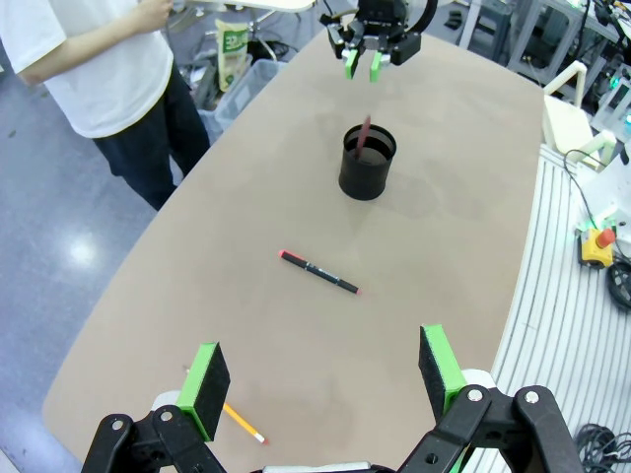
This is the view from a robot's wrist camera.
The scene depth at the pen holder located at (366, 175) is 54.4 centimetres.
The scene depth at the spot at pixel (77, 157) is 181.2 centimetres.
The scene depth at the spot at pixel (229, 314) is 51.3 centimetres.
The scene depth at the spot at pixel (40, 109) is 202.0 centimetres.
The scene depth at the spot at pixel (492, 184) is 62.6 centimetres.
The scene depth at the spot at pixel (231, 17) is 236.9 centimetres.
The distance between the camera and the spot at pixel (563, 362) comes out to 60.8 centimetres.
